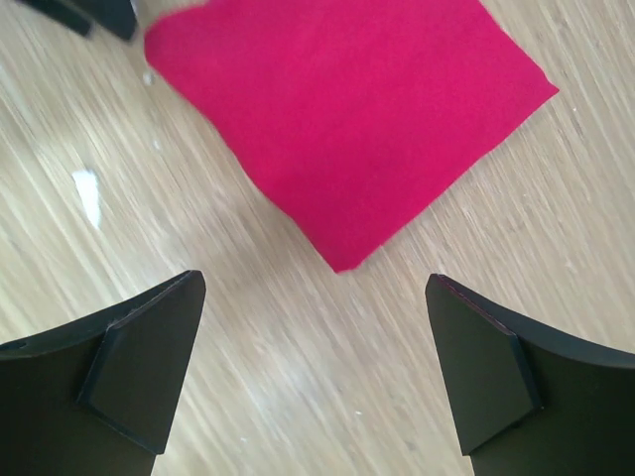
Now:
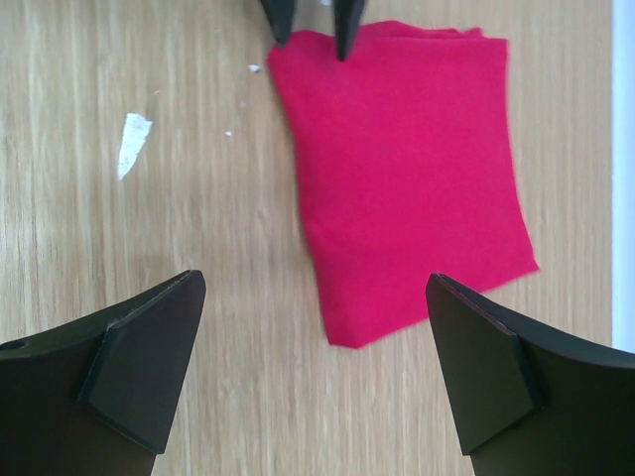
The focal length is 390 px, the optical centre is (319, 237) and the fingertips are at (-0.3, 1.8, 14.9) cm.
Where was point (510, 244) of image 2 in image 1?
[506, 85]
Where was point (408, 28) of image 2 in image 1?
out of view
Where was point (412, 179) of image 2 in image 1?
[339, 85]
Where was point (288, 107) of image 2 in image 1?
[185, 94]
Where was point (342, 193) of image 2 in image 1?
[270, 139]
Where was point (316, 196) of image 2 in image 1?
[249, 155]
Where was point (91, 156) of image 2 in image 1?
[68, 220]
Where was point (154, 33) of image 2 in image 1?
[58, 104]
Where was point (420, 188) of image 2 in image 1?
[352, 88]
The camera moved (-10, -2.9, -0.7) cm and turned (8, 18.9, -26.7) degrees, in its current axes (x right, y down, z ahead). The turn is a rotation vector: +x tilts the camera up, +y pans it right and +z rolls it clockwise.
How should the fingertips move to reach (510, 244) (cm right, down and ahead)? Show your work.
Match in image 1: (506, 85)
Lens distortion: small
Without the rotation = (506, 85) rotated by (-8, -18.9, 26.7) degrees = (395, 215)
Parallax in x = 395 - 510 = -115 px
Pixels from centre = 395 - 319 = 76 px
Depth = (focal length × move right - pixels from centre × move ahead) / parallax = (390 × (-10) - 76 × (-0.7)) / (-115) = (-3900 - (-53.2)) / (-115) = -3846.8 / (-115) = 33.5 cm
Right of the camera ≈ 16.6 cm
Down from the camera ≈ 0.6 cm
Offset = (right, down, depth) - fingertips = (16.6, 0.6, 33.5) - (-0.3, 1.8, 14.9) = (16.9, -1.2, 18.6) cm
Between the fingers? no
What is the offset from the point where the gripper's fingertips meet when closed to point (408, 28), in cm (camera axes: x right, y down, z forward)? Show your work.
Match in image 1: out of view, so can't triangulate
Depth by eye ≈ 28.9 cm
Right of the camera ≈ 6.7 cm
Down from the camera ≈ -15.7 cm
Offset = (right, down, depth) - fingertips = (6.7, -15.7, 28.9) - (-0.3, 1.8, 14.9) = (7.0, -17.5, 14.0) cm
Between the fingers? no
